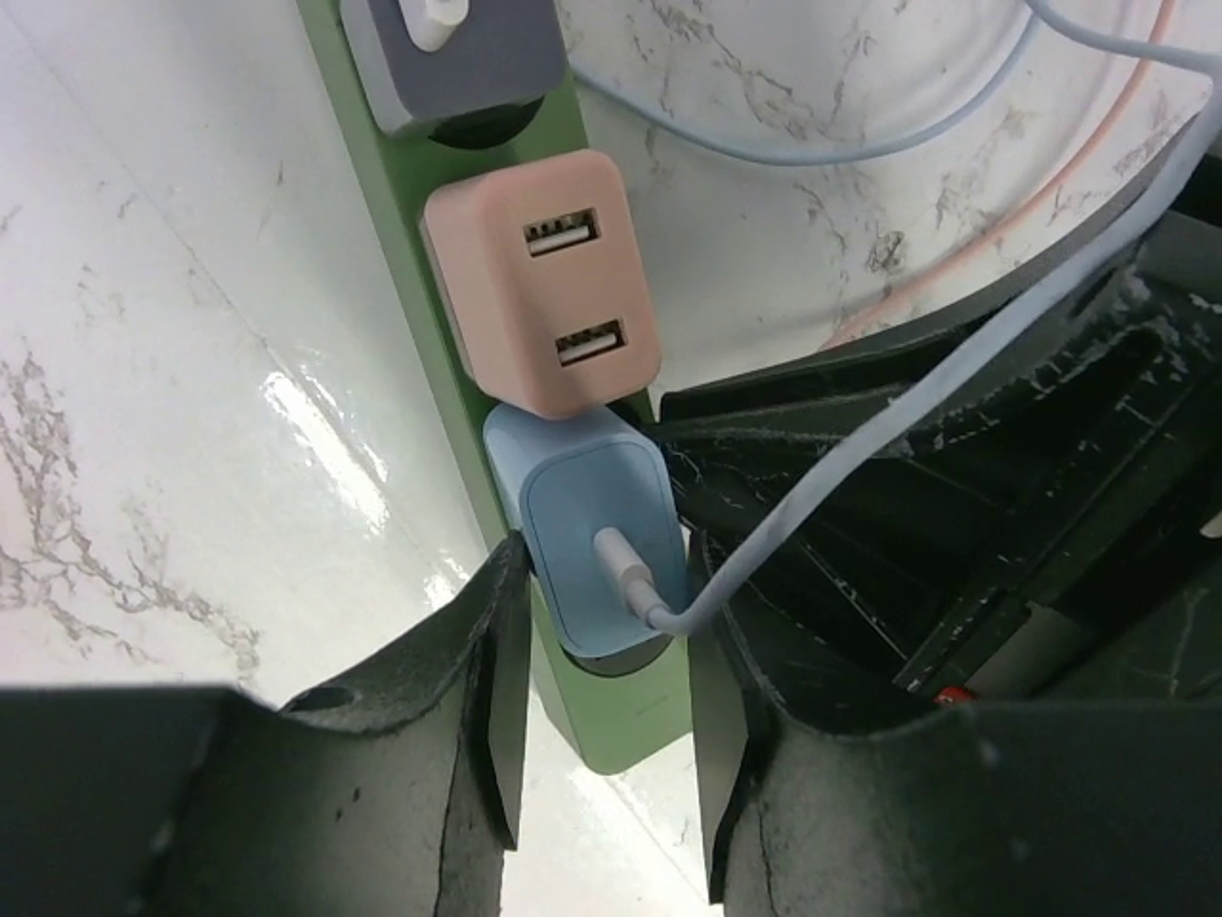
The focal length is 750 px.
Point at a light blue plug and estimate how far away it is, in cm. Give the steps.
Position in the image: (583, 476)
Endpoints: (525, 539), (670, 496)
Apparent size = sqrt((670 - 525)^2 + (539 - 496)^2) = 151 px
Actual size ≈ 2.7 cm
Depth = focal length * actual size / apparent size = 750 * 2.7 / 151 = 13.4 cm
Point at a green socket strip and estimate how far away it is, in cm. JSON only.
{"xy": [617, 721], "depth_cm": 19.6}
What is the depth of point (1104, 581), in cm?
10.3
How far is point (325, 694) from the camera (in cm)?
7.5
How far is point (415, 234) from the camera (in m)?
0.148
